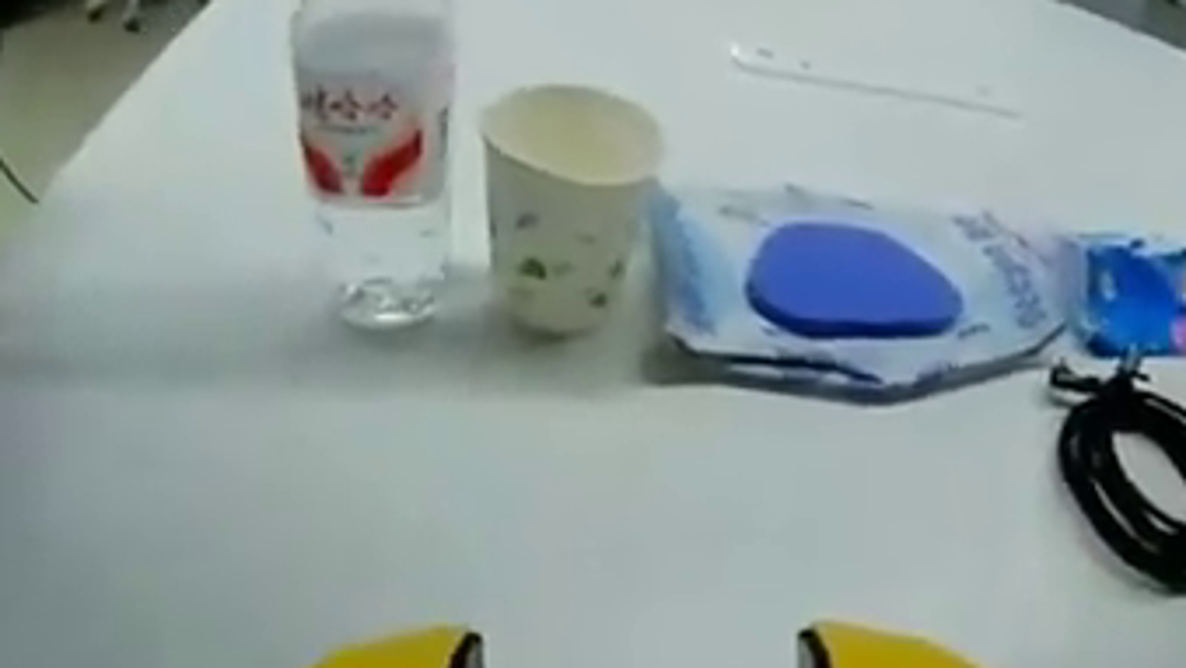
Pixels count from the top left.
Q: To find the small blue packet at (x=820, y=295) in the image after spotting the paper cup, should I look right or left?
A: right
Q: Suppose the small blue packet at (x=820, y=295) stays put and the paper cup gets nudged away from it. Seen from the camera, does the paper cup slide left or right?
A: left
